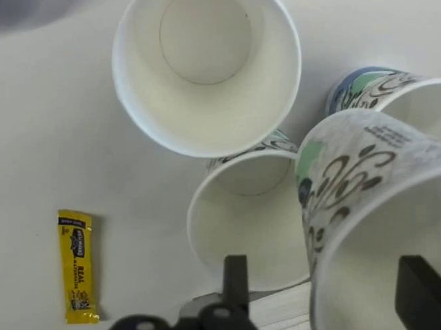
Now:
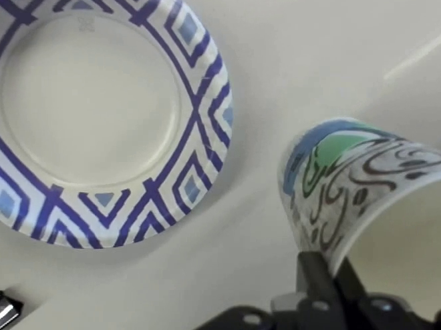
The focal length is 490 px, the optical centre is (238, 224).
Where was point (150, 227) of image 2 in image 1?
out of view
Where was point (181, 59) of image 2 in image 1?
out of view
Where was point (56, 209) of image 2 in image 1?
out of view
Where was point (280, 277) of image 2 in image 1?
[98, 136]
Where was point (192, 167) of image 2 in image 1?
out of view
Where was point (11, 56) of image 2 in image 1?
out of view
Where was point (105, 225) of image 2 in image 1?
out of view
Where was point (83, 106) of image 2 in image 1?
out of view
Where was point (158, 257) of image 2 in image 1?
out of view
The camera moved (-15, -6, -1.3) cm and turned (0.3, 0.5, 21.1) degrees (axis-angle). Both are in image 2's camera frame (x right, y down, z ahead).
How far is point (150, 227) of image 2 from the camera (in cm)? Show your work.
Match in image 1: out of view, so can't triangulate
Depth by eye ≈ 28.6 cm
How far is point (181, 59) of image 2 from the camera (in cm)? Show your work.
Match in image 1: out of view, so can't triangulate
Depth by eye ≈ 26.8 cm
